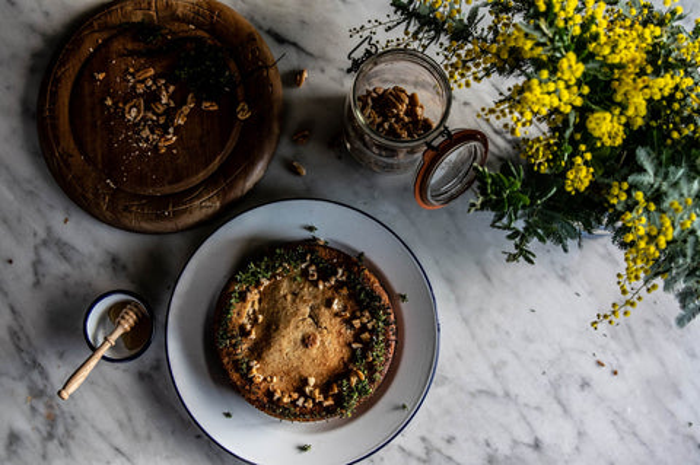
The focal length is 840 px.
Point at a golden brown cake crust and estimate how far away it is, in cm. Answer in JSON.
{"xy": [305, 333], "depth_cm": 80.8}
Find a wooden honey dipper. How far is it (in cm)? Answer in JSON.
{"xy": [99, 352], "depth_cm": 80.9}
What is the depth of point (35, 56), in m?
0.850
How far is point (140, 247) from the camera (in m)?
0.852
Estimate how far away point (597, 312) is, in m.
0.871
